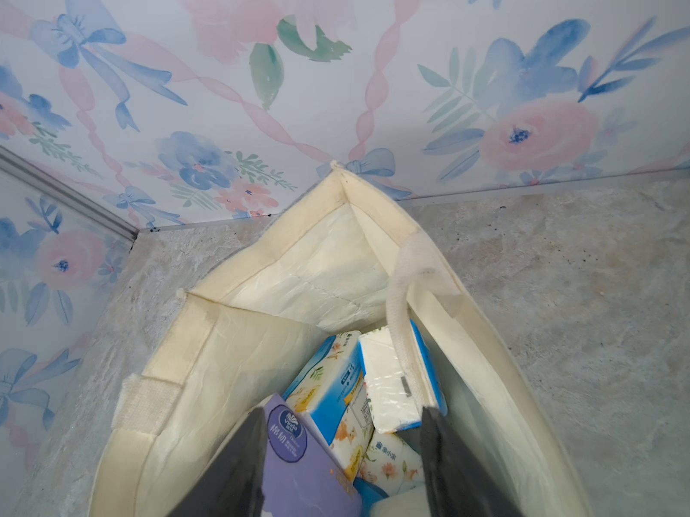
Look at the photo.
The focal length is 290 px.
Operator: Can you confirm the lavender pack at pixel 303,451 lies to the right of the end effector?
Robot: No.
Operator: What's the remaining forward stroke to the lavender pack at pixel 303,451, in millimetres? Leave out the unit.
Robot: 99
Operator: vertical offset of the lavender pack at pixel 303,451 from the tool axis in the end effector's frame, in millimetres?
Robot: down by 176
